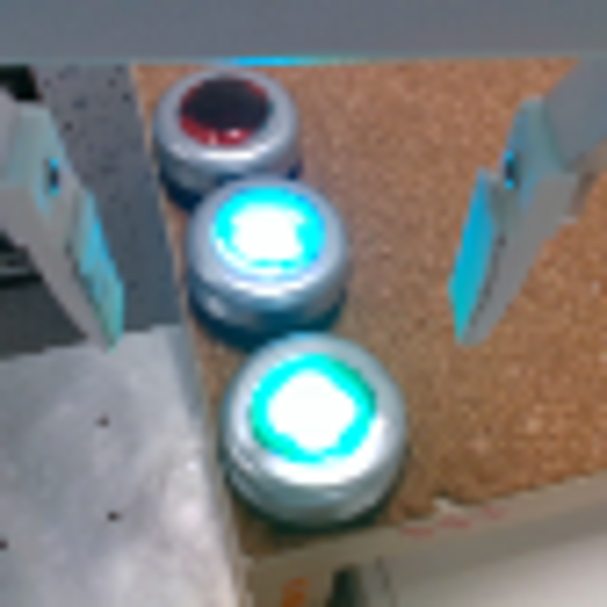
Of pixel column 119, row 372 and pixel column 169, row 184, the one farther from the camera is pixel column 119, row 372.
Between pixel column 184, row 270 and pixel column 133, row 191, the nearer to the camera turns out to be pixel column 184, row 270.
Seen from the camera, pixel column 242, row 494 lies at a depth of 284mm.
Pixel column 278, row 162 is at a depth of 341mm.
